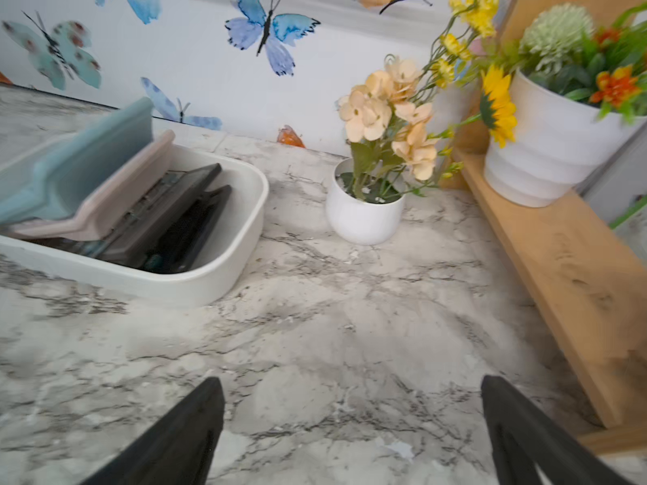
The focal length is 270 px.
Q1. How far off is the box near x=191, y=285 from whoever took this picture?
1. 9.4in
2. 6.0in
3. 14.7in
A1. 1.

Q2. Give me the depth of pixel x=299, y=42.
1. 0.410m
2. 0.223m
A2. 1.

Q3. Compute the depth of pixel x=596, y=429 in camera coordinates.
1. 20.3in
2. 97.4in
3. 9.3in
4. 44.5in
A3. 3.

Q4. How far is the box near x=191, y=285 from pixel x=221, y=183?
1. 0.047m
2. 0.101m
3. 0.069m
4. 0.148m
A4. 4.

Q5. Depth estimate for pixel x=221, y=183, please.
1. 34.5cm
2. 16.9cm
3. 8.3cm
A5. 1.

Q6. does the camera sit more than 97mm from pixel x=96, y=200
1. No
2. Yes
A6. 2.

